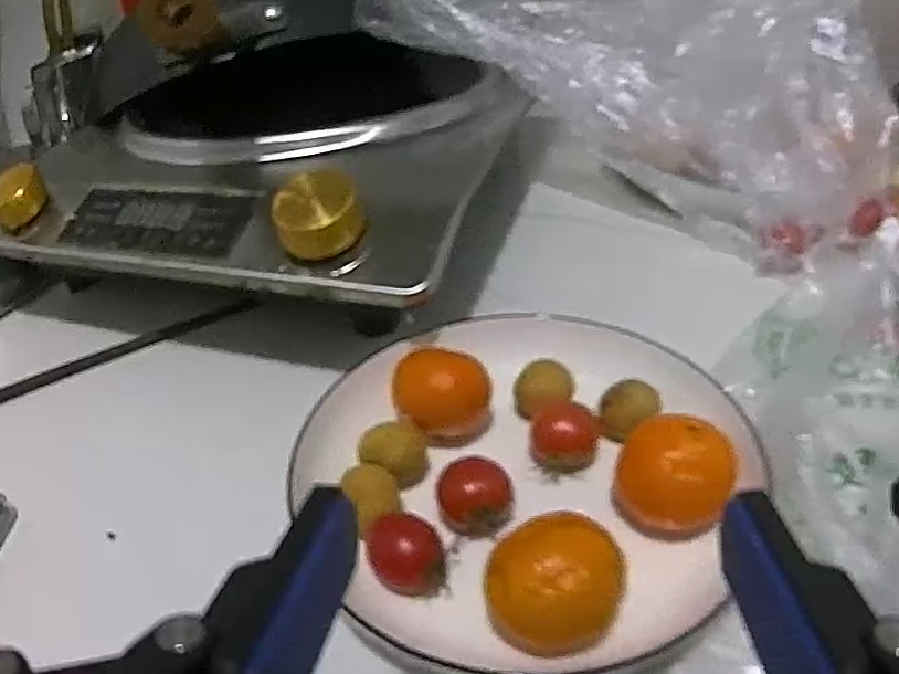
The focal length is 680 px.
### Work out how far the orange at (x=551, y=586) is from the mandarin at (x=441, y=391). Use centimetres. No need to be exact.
Around 10 cm

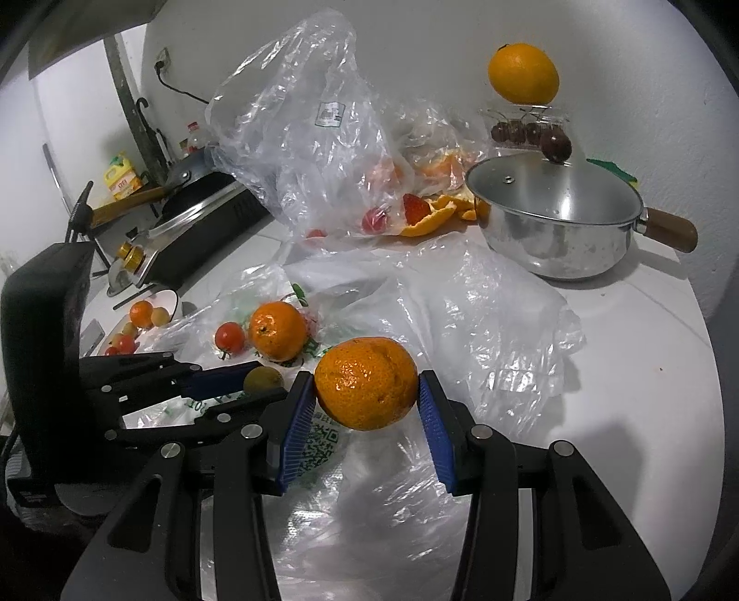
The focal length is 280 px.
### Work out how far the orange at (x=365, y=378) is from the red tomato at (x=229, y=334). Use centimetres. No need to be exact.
Around 17 cm

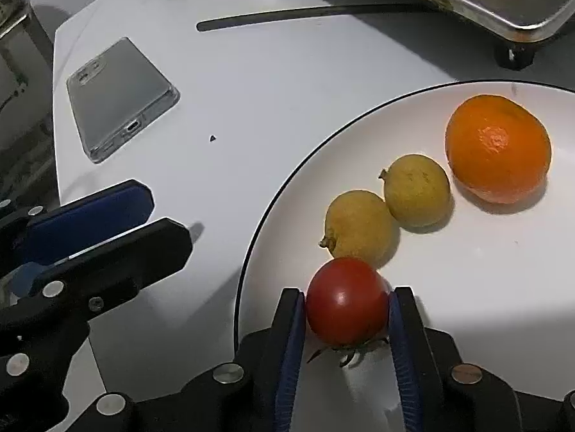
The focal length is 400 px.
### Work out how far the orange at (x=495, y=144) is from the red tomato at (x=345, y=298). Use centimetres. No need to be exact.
Around 7 cm

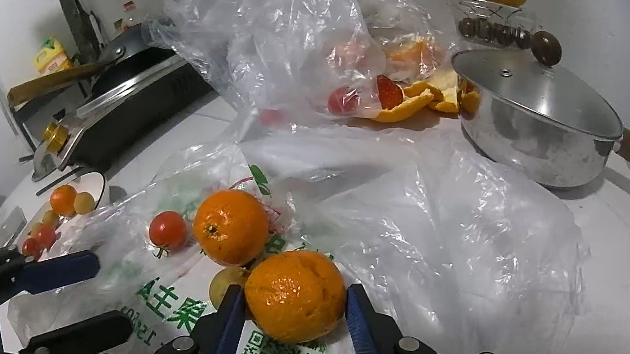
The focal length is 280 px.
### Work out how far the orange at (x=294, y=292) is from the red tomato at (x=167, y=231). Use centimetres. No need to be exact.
Around 11 cm

